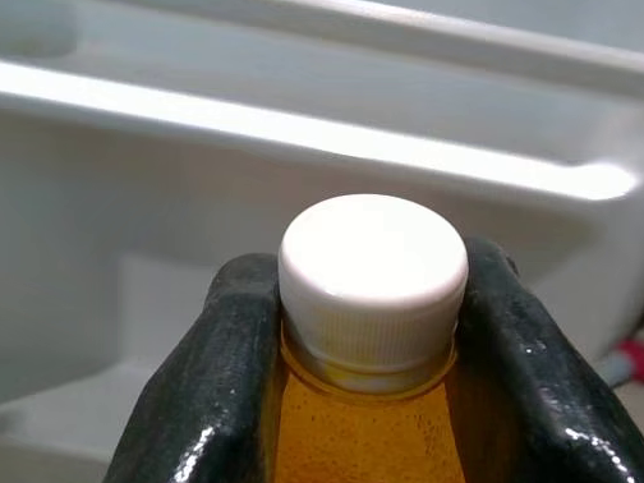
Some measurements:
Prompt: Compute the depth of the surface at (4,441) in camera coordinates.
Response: The surface at (4,441) has a depth from the camera of 31.2 centimeters.

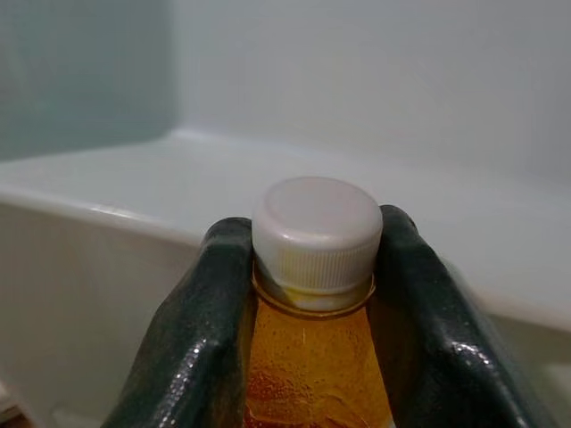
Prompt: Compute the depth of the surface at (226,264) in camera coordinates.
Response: The surface at (226,264) has a depth from the camera of 6.9 centimeters.

